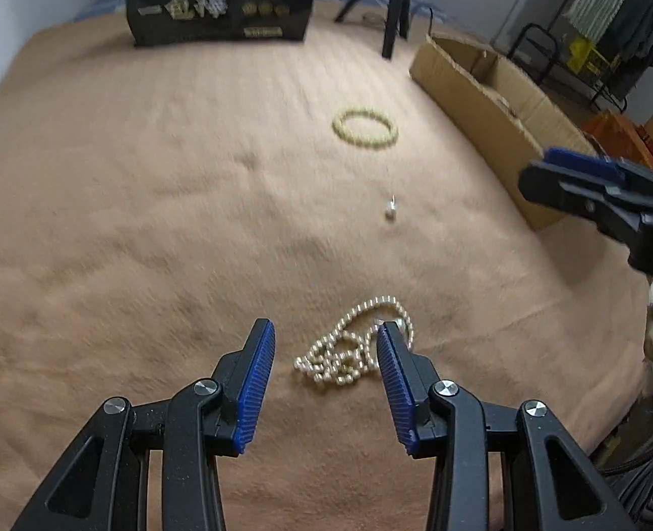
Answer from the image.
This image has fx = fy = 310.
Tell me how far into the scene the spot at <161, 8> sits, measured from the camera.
I'd estimate 23.3 cm.
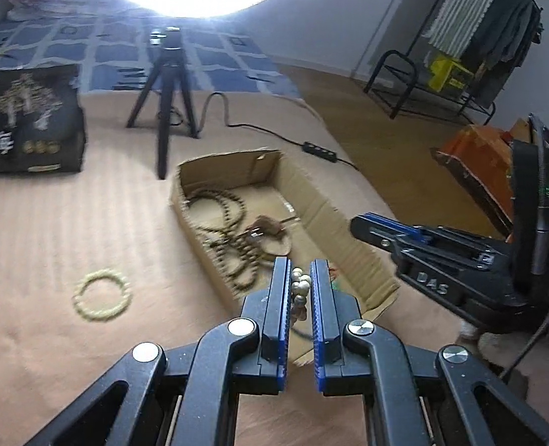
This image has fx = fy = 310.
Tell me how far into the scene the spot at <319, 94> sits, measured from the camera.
I'd estimate 163.4 cm.
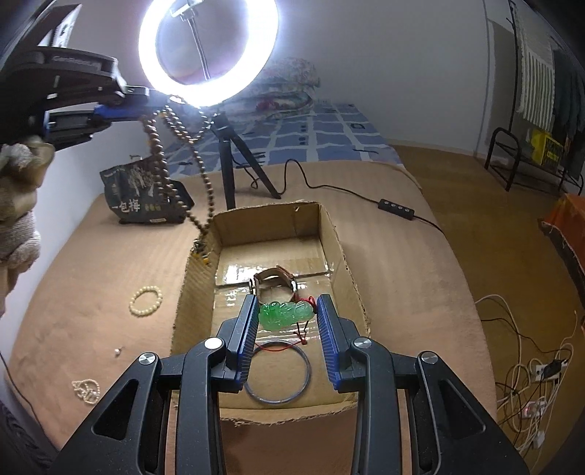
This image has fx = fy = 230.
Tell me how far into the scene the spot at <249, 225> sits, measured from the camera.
I'd estimate 33.1 cm.
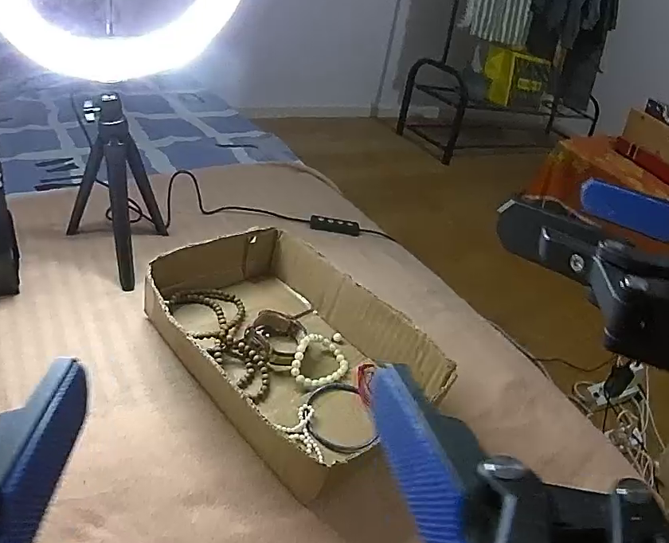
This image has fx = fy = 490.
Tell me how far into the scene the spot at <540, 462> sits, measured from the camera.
I'd estimate 42.2 cm.
